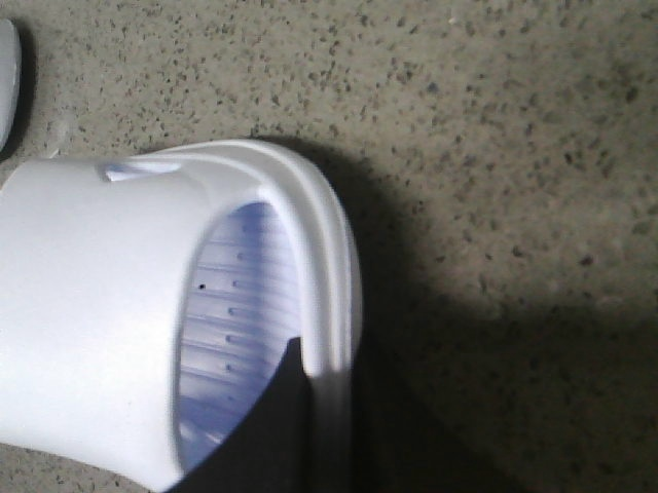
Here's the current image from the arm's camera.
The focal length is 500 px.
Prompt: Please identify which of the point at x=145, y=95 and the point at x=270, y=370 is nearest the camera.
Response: the point at x=270, y=370

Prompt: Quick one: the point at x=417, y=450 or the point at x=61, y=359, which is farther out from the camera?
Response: the point at x=61, y=359

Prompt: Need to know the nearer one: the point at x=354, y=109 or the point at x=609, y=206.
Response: the point at x=609, y=206

